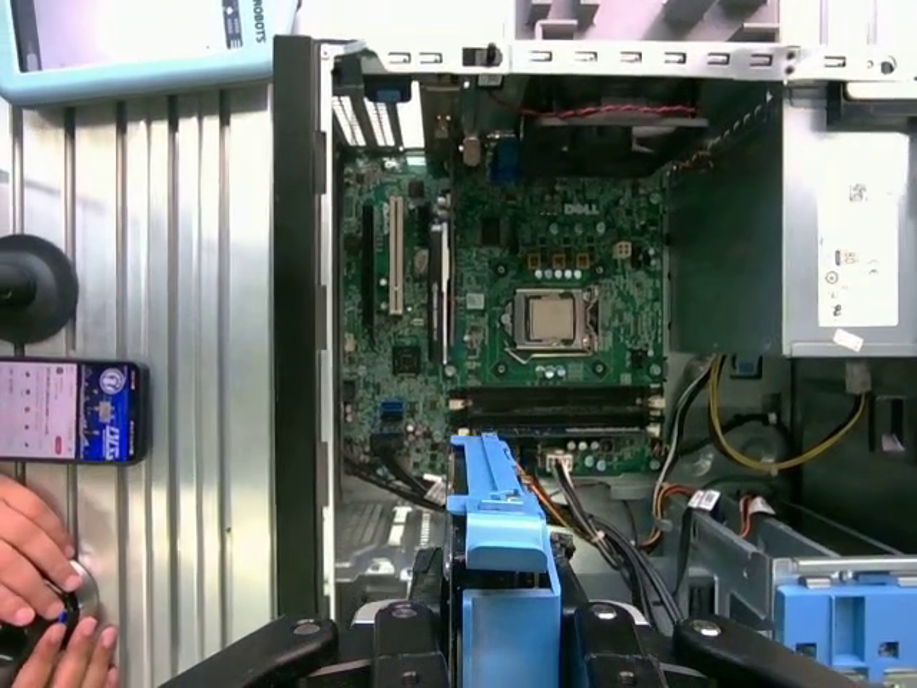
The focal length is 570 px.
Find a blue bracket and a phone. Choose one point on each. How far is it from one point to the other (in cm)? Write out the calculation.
Blue bracket: pixel (510, 624), depth ≈ 12.2 cm
Phone: pixel (68, 409), depth ≈ 42.3 cm
Offset in the image plane ≈ 30.6 cm
Depth offset = 42.3 − 12.2 = 30.1 cm
Straight-line distance = √(offset in the image plane² + depth offset²) = √(30.6² + 30.1²) = 42.9 cm
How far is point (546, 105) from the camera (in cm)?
29.3
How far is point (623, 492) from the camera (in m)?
0.436
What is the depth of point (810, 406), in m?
0.420
